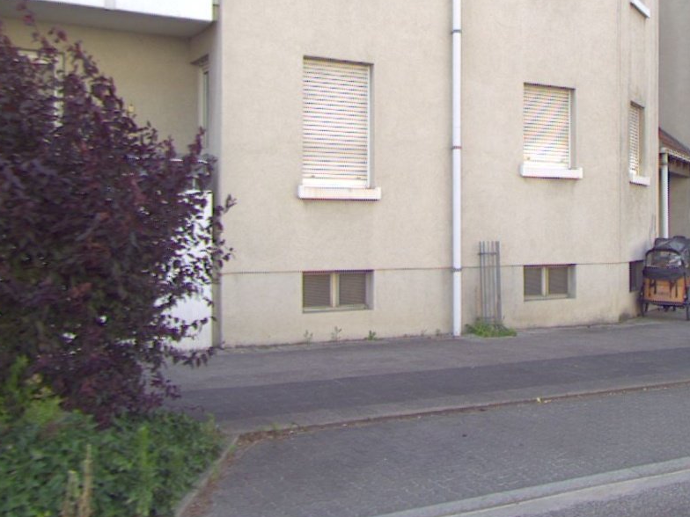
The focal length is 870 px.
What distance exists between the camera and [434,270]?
1151 cm

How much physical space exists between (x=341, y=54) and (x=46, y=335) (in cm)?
692

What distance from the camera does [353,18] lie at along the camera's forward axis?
10.8m

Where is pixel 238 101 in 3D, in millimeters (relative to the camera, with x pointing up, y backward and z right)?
(1764, -10154, -1230)

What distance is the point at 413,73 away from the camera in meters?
11.2

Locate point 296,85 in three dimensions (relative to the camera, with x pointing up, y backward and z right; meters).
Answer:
(2.04, -10.61, -0.59)

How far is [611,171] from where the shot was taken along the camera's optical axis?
1292 cm

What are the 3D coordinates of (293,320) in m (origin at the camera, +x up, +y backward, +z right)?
(-0.71, -10.58, -0.60)

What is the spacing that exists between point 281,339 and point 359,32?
3.79 meters

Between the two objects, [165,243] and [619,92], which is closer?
[165,243]

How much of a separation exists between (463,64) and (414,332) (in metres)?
3.57

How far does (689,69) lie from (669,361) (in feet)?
37.4

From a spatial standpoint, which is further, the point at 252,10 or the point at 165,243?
the point at 252,10

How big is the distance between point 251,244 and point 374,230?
5.43ft

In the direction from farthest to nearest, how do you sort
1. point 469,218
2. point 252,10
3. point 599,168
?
point 599,168 → point 469,218 → point 252,10

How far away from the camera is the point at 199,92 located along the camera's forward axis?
11103 mm

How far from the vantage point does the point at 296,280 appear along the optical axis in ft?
35.2

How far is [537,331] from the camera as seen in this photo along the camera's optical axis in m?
11.1

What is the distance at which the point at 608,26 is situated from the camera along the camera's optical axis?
1280 centimetres

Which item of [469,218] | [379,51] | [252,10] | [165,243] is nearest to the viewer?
[165,243]

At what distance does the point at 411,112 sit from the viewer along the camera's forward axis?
1124 centimetres

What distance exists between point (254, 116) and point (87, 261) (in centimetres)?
576

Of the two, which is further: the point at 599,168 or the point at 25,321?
the point at 599,168
